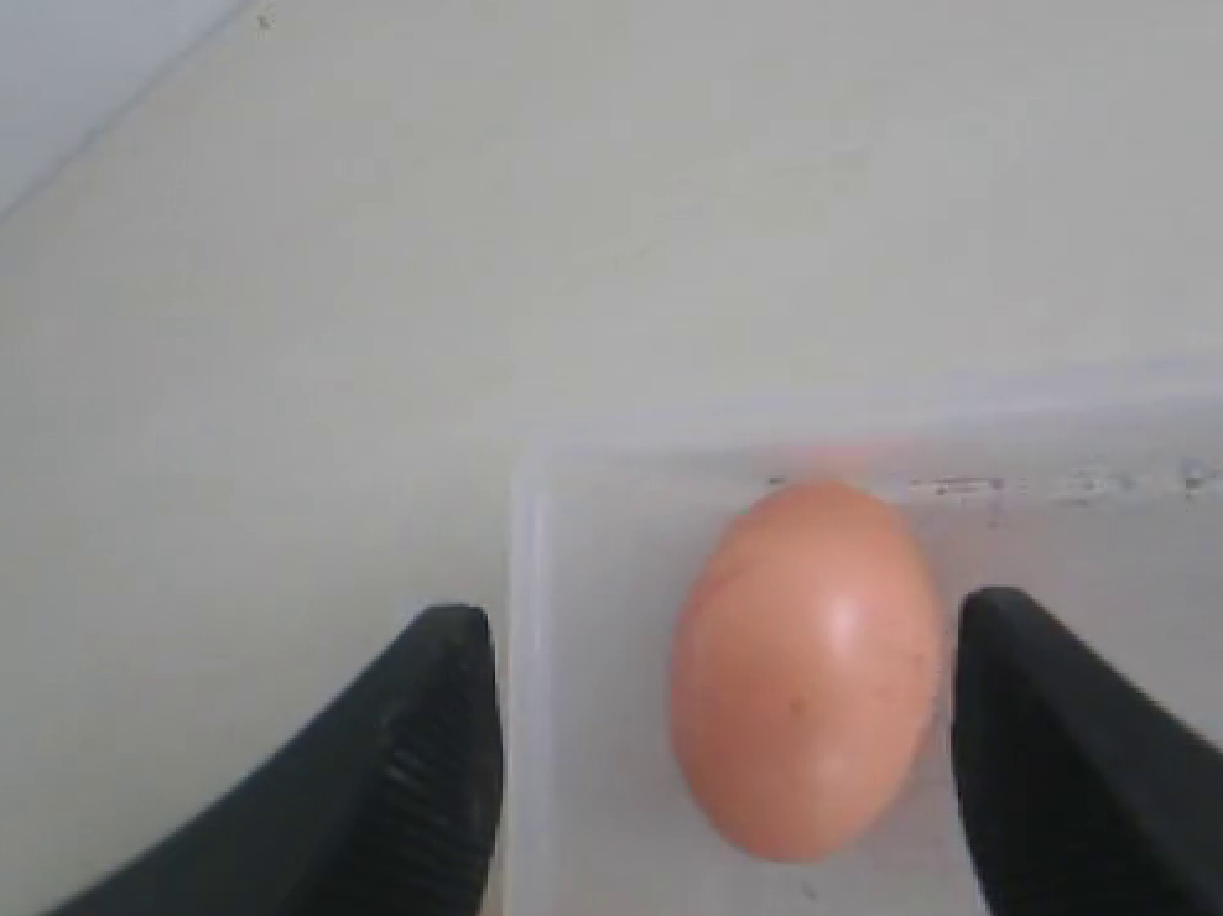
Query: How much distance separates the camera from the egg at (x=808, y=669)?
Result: 17.3 cm
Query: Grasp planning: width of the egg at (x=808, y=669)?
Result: 4.5 cm
